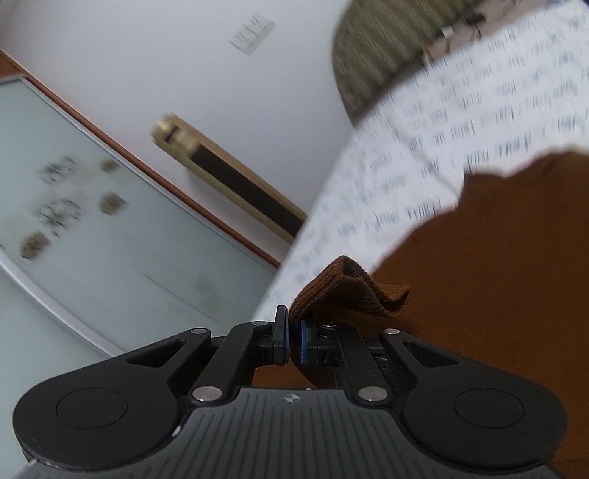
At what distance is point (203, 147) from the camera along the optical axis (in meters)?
0.858

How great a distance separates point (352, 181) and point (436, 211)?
19.1 cm

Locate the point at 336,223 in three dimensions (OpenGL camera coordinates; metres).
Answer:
(0.056, 0.021, -0.369)

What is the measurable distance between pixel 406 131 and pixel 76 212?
3.182ft

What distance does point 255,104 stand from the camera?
0.999 metres

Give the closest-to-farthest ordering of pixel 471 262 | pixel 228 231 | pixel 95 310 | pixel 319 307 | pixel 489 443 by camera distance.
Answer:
pixel 489 443 < pixel 319 307 < pixel 471 262 < pixel 95 310 < pixel 228 231

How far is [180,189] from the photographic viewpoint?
119.5cm

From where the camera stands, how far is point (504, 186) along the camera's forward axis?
17.6 centimetres

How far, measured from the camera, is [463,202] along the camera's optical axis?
21.0 cm

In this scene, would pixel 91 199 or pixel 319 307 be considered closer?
pixel 319 307

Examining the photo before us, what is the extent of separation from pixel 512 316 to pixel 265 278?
115.4 centimetres

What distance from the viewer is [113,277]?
71.1 centimetres

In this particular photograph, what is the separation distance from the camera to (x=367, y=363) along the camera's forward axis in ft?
0.227

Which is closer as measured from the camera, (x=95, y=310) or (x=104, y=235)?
(x=95, y=310)

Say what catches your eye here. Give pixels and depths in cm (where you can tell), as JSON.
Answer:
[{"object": "cuff", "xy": [347, 291]}, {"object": "plain white wall", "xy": [181, 47], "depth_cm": 85.8}]

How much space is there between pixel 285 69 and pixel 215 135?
0.391 meters

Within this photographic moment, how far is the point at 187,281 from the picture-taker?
928mm

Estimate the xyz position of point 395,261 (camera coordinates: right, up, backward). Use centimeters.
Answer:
(9.4, -2.0, -25.0)
